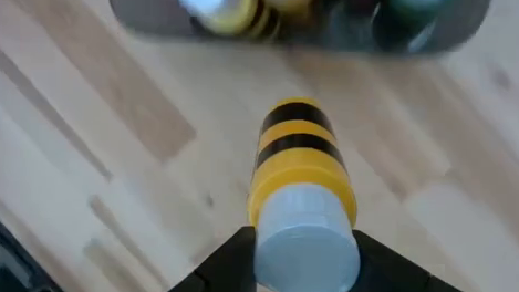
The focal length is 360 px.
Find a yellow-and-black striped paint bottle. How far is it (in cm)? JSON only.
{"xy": [301, 198], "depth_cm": 9.4}
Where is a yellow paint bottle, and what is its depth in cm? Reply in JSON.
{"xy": [227, 4], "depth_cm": 17.2}
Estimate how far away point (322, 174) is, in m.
0.103
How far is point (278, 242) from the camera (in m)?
0.086
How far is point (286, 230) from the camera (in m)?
0.085
